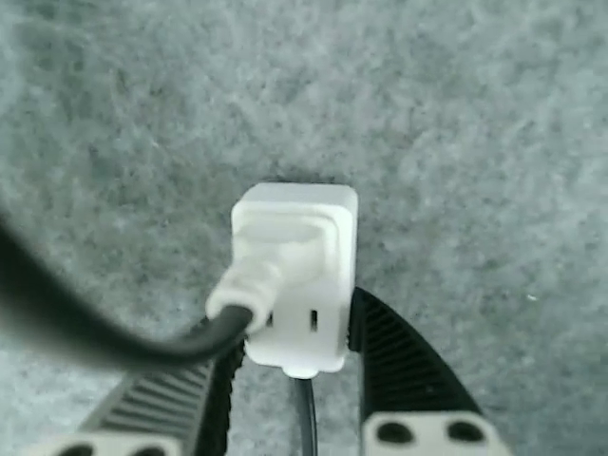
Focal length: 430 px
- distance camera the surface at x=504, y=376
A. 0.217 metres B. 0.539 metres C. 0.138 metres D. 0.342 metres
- C.
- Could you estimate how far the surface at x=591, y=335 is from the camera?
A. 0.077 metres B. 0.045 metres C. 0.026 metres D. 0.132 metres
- D.
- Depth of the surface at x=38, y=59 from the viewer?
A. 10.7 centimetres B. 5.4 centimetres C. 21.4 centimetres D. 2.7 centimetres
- A.
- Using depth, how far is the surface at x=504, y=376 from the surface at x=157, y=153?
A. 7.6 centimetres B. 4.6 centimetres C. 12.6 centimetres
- C.
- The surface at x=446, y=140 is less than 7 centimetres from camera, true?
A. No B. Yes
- A.
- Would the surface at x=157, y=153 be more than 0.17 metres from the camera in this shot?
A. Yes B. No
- B.
